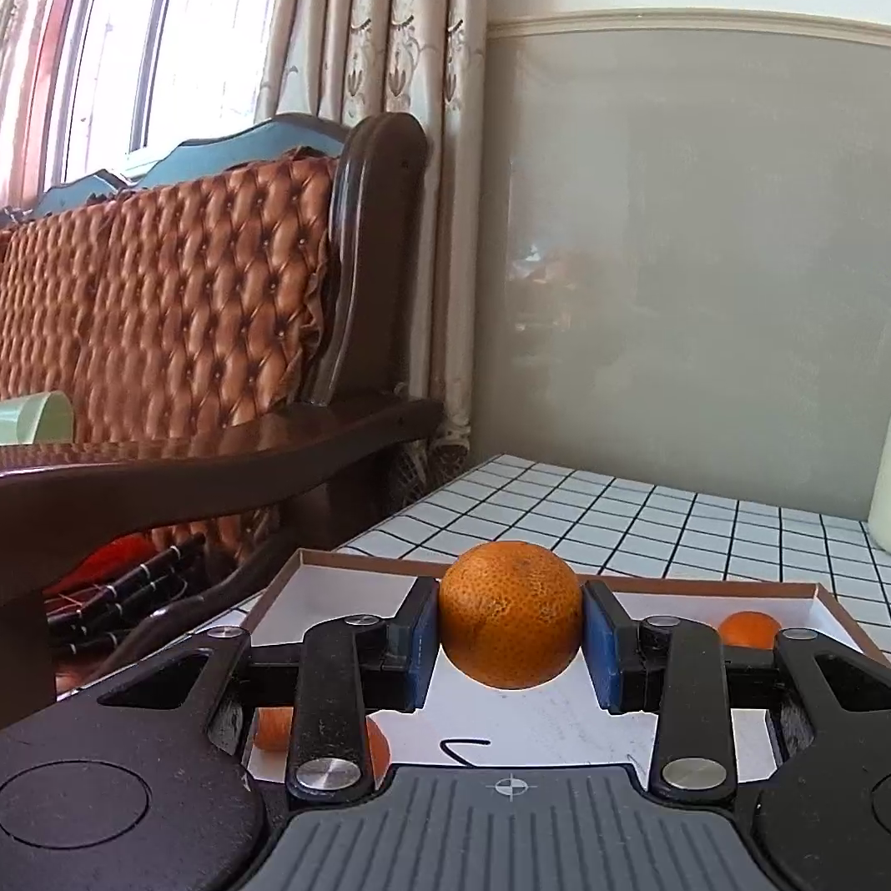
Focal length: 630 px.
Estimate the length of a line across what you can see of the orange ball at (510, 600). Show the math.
Physical size ≈ 3.3 cm
Edges: (510, 541), (510, 688)
Apparent size = 688 - 541 = 147 px
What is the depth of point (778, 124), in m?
0.574
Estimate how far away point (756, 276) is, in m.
0.623
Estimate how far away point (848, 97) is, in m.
0.534
